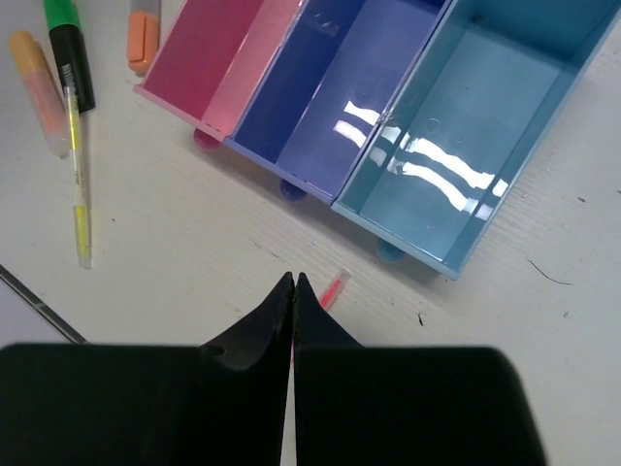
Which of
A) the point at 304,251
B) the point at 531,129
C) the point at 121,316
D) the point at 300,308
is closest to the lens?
the point at 300,308

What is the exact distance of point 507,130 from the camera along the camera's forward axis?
25.0 centimetres

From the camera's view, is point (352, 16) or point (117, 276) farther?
point (117, 276)

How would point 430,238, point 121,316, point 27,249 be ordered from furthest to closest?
point 27,249
point 121,316
point 430,238

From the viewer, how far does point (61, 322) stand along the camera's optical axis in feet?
1.098

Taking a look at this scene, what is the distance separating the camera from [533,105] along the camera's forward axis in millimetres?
246

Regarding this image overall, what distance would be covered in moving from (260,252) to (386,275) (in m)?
0.096

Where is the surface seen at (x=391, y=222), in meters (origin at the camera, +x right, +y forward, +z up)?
(0.056, 0.266, 0.011)

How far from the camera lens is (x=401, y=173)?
0.872 ft

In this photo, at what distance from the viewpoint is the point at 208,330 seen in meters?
0.300

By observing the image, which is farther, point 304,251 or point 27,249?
point 27,249

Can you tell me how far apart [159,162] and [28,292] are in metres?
0.177

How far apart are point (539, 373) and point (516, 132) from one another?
15.7cm

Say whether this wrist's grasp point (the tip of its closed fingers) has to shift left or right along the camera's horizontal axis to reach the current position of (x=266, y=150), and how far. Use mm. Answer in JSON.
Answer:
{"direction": "left", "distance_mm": 25}

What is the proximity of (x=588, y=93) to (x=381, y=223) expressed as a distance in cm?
15.5

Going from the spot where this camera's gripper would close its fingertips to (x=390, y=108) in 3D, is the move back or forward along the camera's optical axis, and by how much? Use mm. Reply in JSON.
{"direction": "forward", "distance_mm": 53}

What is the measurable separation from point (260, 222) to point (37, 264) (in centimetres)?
22.1

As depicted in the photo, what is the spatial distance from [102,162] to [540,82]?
0.346m

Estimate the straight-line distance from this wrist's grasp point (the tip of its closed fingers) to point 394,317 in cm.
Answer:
13.9

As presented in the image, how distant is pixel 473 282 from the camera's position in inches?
10.01

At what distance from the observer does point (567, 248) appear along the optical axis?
0.792 ft

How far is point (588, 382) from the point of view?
236 millimetres

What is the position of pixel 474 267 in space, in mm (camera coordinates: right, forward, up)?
(110, 254, -19)

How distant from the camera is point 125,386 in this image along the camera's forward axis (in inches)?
1.25

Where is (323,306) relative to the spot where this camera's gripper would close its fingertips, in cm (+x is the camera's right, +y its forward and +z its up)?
(1.6, 12.9, -3.3)

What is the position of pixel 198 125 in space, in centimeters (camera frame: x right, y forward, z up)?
(-6.7, 22.5, 6.7)

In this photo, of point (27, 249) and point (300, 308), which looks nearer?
point (300, 308)
